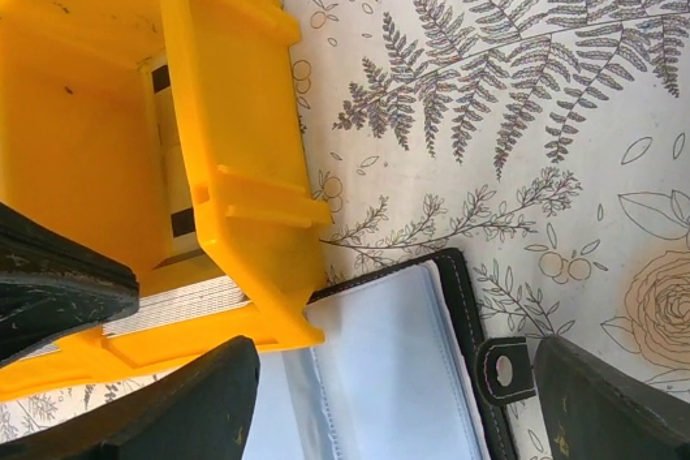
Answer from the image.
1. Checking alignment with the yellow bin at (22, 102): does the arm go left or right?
My answer: left.
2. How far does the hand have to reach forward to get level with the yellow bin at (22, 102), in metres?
Around 0.140 metres to go.
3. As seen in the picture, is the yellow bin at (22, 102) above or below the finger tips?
The yellow bin at (22, 102) appears above the finger tips in the picture.
